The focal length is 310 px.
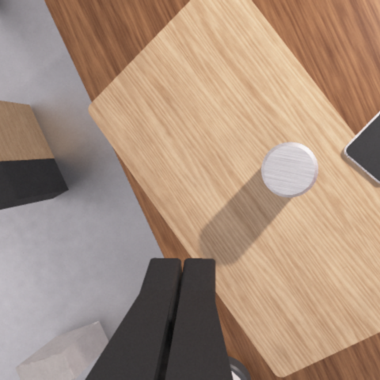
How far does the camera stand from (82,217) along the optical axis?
1.809 metres

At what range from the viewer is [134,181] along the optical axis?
0.575 metres

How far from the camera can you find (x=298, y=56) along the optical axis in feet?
1.469

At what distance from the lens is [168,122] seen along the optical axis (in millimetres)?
535

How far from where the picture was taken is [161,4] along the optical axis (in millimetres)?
511

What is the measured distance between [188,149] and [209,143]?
0.128ft

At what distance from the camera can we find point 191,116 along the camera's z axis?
1.700 feet

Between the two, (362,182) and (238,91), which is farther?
(238,91)

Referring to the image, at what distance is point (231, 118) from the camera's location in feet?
1.625

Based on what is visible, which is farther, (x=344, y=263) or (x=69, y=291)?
(x=69, y=291)

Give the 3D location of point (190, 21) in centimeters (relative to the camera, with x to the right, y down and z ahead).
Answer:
(0.1, -27.0, 49.7)

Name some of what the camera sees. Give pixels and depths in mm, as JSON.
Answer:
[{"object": "can", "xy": [290, 170], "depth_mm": 357}]

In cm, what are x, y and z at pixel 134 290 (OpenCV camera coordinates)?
(-30.7, 55.9, 175.6)

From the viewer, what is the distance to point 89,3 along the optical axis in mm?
557

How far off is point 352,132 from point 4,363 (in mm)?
2634

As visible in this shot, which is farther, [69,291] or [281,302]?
[69,291]

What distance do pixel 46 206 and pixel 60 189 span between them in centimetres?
21.1

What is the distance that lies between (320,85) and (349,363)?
1.441 ft
